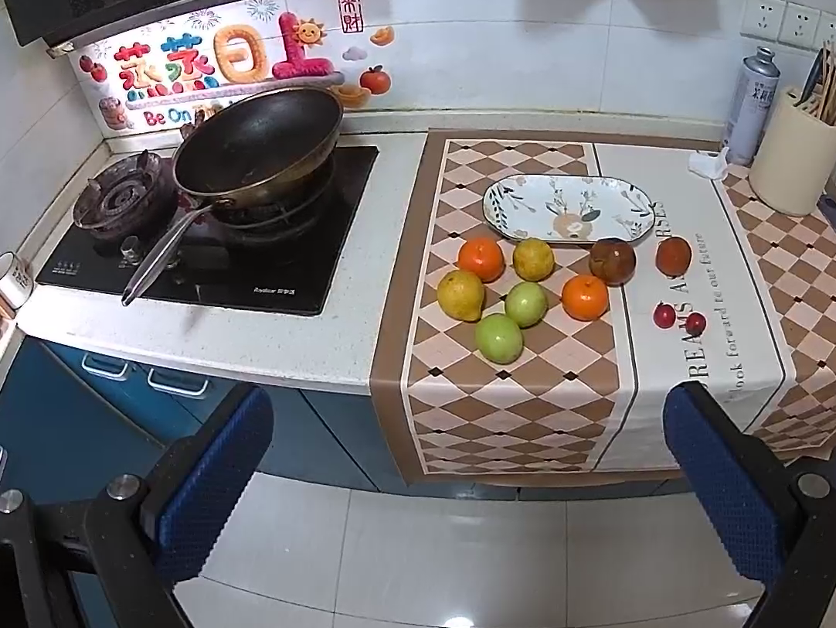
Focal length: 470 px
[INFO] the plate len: 27.5 centimeters
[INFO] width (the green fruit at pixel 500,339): 5.7 centimeters
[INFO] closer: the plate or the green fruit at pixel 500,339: the green fruit
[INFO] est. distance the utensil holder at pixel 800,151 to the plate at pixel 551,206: 45.6 centimeters
